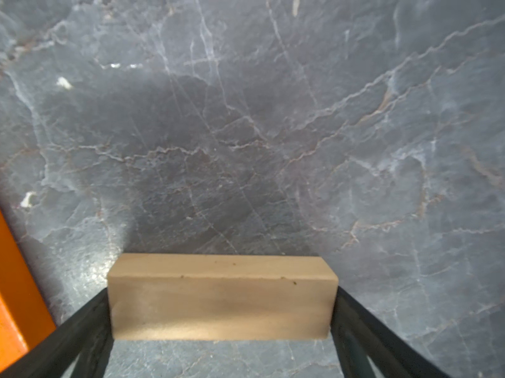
Question: What move do the gripper fingers need, in their own frame, to reach the plain tan wooden block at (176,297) (cm)?
Answer: left: 1.8, then up: 1.5, then back: 0.8

